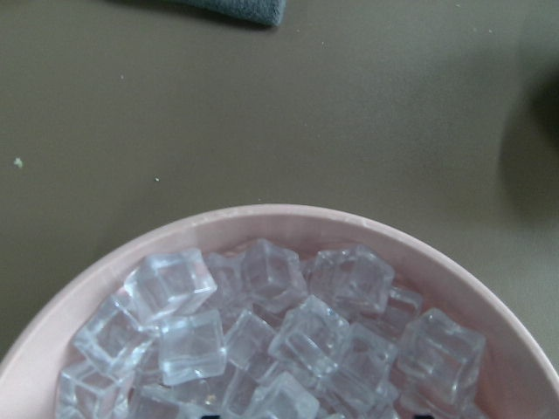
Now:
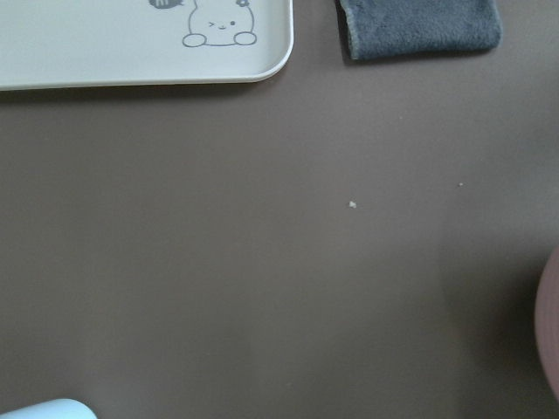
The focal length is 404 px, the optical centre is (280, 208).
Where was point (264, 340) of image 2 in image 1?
out of view
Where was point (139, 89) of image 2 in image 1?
out of view
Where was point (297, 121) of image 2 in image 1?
[1, 44]
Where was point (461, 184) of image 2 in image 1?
[158, 179]
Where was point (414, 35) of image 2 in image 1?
out of view
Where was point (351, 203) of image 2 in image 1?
[17, 160]
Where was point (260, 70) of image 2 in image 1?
out of view
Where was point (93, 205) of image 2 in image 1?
out of view
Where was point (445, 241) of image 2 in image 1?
[106, 241]
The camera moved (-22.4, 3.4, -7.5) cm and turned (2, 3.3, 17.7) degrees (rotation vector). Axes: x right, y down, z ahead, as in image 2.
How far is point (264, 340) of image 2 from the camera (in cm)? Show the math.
Same point in image 1: out of view, so can't triangulate
Depth by eye ≈ 28.9 cm
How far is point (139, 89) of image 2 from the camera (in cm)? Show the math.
Same point in image 1: out of view, so can't triangulate
Depth by eye ≈ 32.4 cm
